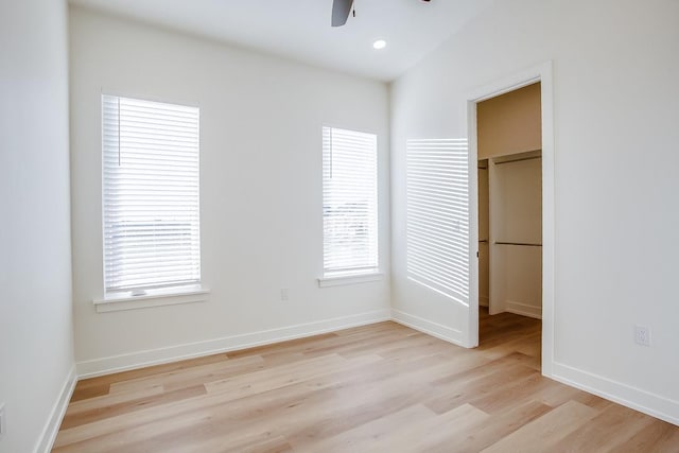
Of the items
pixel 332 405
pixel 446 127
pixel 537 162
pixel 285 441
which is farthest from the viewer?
pixel 537 162

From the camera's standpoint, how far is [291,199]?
376cm

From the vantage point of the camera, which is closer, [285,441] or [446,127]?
[285,441]

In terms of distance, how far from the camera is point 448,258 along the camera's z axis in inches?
145

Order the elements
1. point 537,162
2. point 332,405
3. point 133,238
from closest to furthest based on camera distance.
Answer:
point 332,405 < point 133,238 < point 537,162

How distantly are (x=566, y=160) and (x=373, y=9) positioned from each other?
6.75 feet

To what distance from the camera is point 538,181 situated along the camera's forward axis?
14.8ft

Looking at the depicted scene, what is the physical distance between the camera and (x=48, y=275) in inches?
82.3

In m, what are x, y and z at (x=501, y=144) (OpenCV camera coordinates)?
(2.15, -1.08, 4.70)

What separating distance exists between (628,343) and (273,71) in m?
3.77

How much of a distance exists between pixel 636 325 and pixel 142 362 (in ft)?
12.3

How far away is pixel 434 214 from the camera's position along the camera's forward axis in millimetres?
3828

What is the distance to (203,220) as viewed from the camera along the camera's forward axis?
129 inches

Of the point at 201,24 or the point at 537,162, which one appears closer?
the point at 201,24

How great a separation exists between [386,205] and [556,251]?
6.81 feet

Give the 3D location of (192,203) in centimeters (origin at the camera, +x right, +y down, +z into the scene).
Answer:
(-135, -21, 326)

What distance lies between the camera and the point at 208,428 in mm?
2137

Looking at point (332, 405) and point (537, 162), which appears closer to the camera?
point (332, 405)

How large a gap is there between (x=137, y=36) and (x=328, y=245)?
2.64 metres

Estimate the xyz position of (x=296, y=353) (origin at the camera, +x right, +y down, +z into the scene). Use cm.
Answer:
(-41, 120, 334)

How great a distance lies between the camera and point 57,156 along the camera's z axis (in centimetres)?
238

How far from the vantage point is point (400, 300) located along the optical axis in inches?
171

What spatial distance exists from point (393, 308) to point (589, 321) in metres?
2.24
